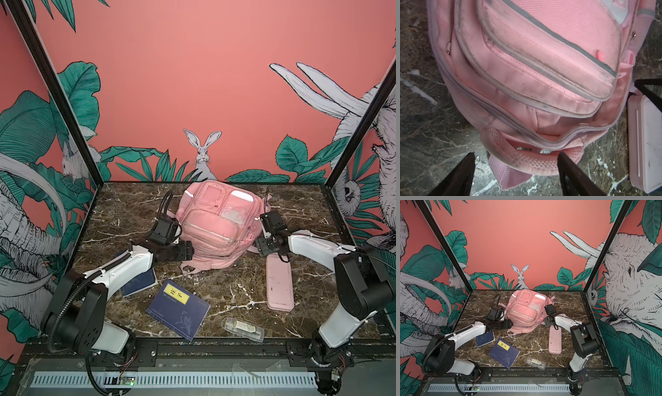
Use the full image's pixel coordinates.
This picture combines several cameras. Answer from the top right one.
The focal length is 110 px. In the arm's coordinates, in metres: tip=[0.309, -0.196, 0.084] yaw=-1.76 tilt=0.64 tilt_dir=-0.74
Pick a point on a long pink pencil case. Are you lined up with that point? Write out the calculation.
Long pink pencil case: pixel (645, 141)
Where the gripper would land, going straight down: (508, 151)
Error right in the picture: about 0.326 m
Error up in the picture: about -0.036 m (as if seen from straight overhead; perspective puts the point's pixel above the landing spot)
Picture right, in the arm's axes = (cos(yaw), sin(yaw)) = (cos(-1.76), sin(-1.76)) = (-0.188, -0.982)
Picture up, in the arm's axes = (-sin(yaw), cos(yaw)) = (0.982, -0.188)
Move = error right * picture right + error up * picture up = 0.326 * (-0.188, -0.982) + (-0.036) * (0.982, -0.188) = (-0.097, -0.313) m
Goal = tip + move = (0.309, -0.196) + (-0.097, -0.313) = (0.212, -0.509) m
Length of the move = sqrt((-0.097)^2 + (-0.313)^2) = 0.328 m
Lined up (within 0.02 m)? 0.328 >= 0.02, so no
